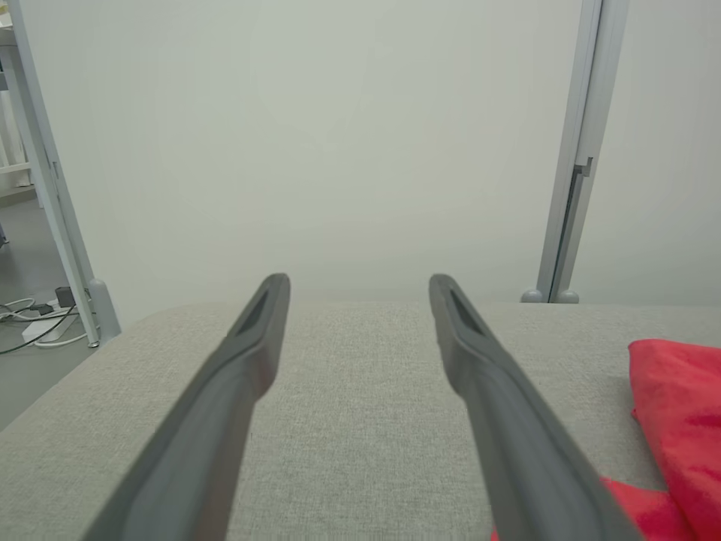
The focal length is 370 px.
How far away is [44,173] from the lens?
0.80 m

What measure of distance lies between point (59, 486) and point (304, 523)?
175 millimetres

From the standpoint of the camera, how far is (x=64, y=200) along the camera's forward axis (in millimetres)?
788

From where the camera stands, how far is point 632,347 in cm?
28.1

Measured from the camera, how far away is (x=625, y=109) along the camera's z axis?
58.7 cm

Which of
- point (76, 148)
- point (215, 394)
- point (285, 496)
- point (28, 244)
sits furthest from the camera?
point (28, 244)

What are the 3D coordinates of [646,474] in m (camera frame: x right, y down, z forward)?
(0.182, 0.130, 0.226)

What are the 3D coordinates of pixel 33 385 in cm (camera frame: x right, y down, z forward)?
(-83.4, 29.5, 93.7)

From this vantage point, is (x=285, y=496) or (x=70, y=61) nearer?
(x=285, y=496)

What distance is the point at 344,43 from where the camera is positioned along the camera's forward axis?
0.60 meters

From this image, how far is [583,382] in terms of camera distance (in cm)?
30.4

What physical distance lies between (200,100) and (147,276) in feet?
1.34

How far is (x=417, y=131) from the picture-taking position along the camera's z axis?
0.64 m

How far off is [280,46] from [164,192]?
36.6 cm

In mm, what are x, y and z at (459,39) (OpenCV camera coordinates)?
(160, -373, 575)

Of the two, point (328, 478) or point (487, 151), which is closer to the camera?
point (328, 478)

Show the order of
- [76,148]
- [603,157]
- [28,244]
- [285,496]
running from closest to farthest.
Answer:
1. [285,496]
2. [603,157]
3. [76,148]
4. [28,244]

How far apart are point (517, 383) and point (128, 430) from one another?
0.33 meters

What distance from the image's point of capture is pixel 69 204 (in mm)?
787

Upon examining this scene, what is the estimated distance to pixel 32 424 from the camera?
314mm

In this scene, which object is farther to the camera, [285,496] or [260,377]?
[285,496]

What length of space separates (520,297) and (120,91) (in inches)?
34.11

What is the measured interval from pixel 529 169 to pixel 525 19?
9.37 inches
